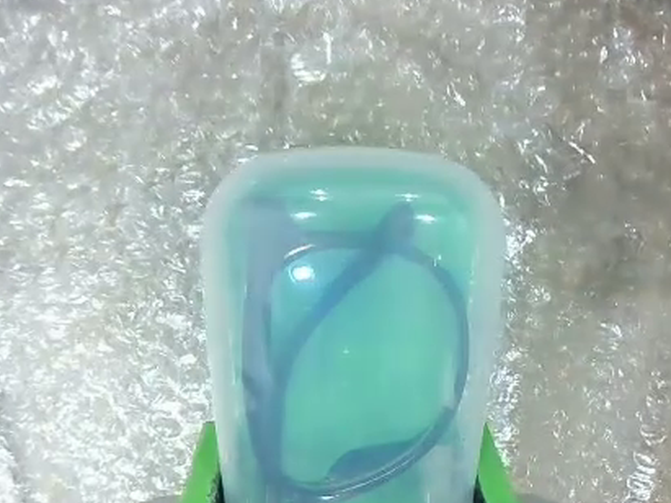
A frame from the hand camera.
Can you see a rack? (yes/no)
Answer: No
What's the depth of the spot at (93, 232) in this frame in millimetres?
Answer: The camera is separated from the spot at (93, 232) by 146 millimeters.
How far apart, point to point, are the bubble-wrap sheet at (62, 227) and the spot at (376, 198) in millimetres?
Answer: As the crow flies, the bubble-wrap sheet at (62, 227) to the spot at (376, 198) is 88 millimeters.
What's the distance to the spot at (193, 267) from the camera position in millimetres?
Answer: The spot at (193, 267) sits 149 millimeters from the camera.
